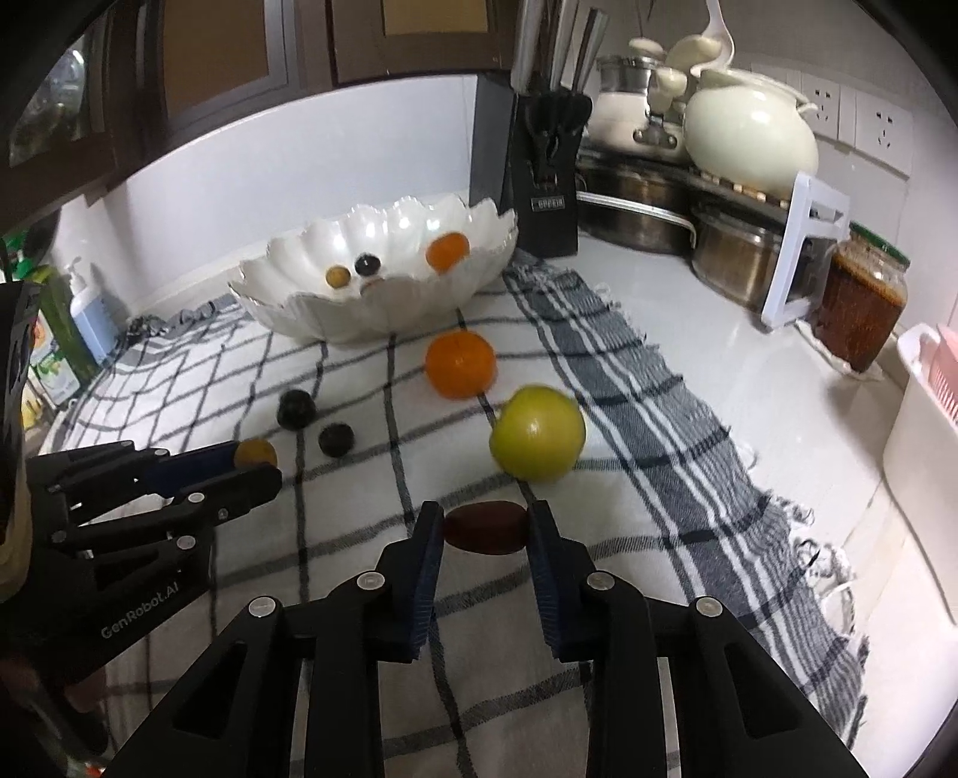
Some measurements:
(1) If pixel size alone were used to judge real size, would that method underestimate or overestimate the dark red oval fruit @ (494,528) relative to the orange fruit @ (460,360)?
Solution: Overestimate
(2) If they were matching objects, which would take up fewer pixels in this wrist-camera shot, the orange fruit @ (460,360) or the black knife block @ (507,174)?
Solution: The black knife block
